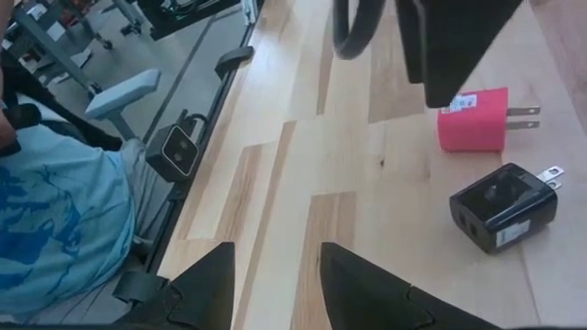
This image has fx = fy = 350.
Q: How should the gripper move laterally to line up with the black charger near (505, 207): to the right or to the left? Format: JSON
A: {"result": "right"}
Q: The pink charger near (473, 124) is the goal: which vertical direction on screen gets the black charger near (505, 207) there? Format: JSON
A: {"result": "up"}
Q: gripper close to the pink charger near (473, 124): should it move right or left to line up? Format: JSON
A: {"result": "right"}
Q: Would 60 mm of travel straight ahead put the fingertips further forward than the pink charger near (473, 124)? Format: JSON
A: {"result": false}
